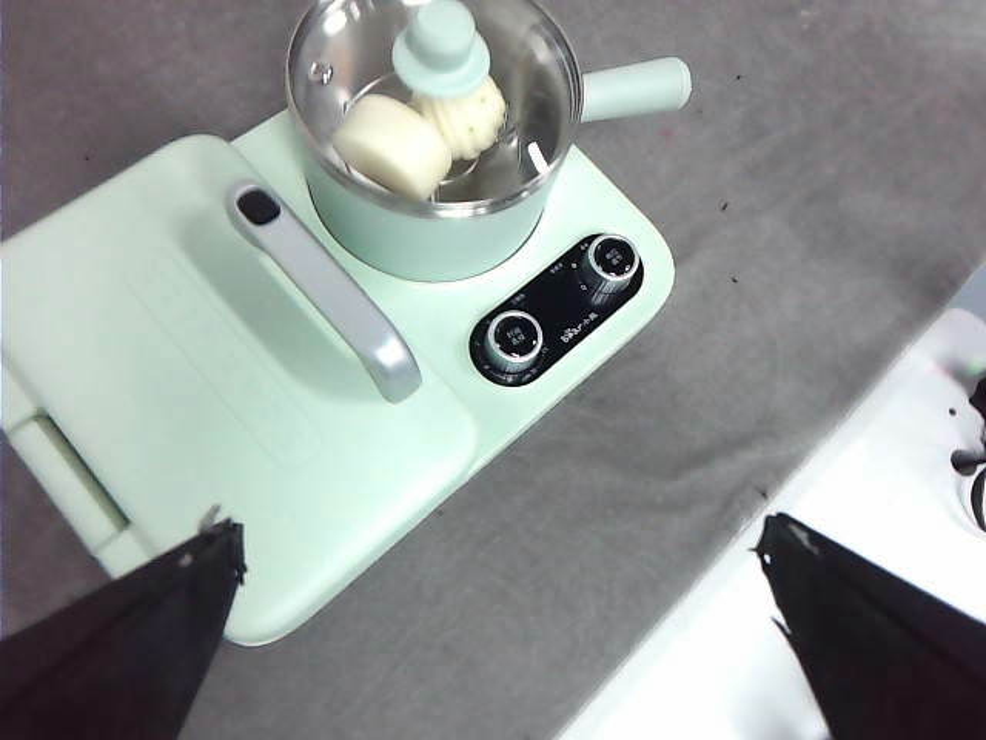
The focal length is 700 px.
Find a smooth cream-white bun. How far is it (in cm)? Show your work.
Position in the image: (395, 145)
Edge pixels: (343, 117), (445, 175)
Span in pixels = √((445 - 343)² + (175 - 117)²) = 117 px
Actual span ≈ 6.1 cm
Depth = focal length · actual span / span in pixels = 700 · 6.1 / 117 = 36.5 cm
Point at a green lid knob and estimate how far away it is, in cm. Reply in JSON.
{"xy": [441, 50], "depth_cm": 33.8}
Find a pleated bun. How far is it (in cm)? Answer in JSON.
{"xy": [462, 111], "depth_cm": 37.3}
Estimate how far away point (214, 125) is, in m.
0.510
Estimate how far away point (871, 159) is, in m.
0.586
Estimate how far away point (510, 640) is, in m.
0.429
